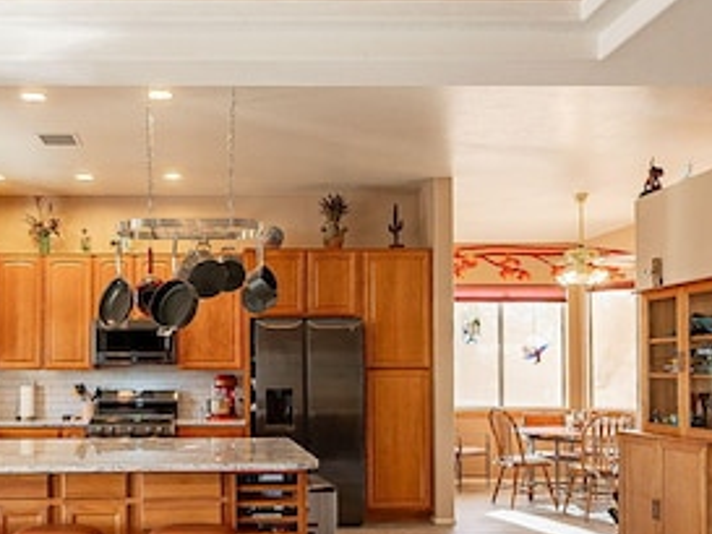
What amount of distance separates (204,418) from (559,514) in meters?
3.17

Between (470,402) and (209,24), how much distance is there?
8050mm

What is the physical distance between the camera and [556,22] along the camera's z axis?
14.4 feet

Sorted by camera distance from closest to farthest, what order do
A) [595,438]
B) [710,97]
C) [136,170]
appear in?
[710,97]
[136,170]
[595,438]

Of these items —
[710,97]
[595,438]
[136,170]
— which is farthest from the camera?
[595,438]

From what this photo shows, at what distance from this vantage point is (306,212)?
9242 millimetres

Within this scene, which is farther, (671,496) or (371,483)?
(371,483)

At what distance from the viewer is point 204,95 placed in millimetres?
5389

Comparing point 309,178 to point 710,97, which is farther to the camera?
point 309,178

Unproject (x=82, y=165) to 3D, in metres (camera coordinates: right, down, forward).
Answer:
(-2.06, -0.77, 7.41)

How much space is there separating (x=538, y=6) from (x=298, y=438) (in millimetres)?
4733

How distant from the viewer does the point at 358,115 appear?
19.7ft

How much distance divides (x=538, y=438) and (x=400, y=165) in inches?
161

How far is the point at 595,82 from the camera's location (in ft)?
15.4

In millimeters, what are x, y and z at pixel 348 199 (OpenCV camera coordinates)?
(-87, -618, 9221)

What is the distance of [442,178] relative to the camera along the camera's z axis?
329 inches

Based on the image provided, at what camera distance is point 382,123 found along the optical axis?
6248mm

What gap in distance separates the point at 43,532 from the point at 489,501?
6.23m

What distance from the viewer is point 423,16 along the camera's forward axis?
4321 millimetres

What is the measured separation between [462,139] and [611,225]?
4723 millimetres

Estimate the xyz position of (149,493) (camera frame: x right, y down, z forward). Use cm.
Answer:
(-97, 106, 469)

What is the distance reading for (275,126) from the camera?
628 centimetres

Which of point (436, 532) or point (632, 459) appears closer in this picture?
point (632, 459)
